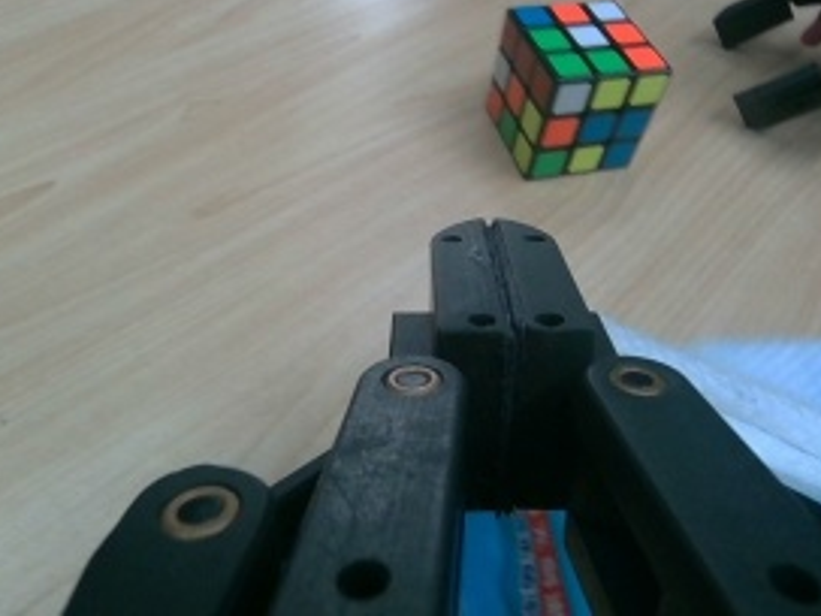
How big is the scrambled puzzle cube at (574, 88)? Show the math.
Physical span ≈ 8.0 cm
Edges: (489, 94), (664, 83)
Span in pixels = √((664 − 489)² + (94 − 83)²) = 175 px
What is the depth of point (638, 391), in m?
0.07
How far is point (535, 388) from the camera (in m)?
0.08
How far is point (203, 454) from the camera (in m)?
0.21
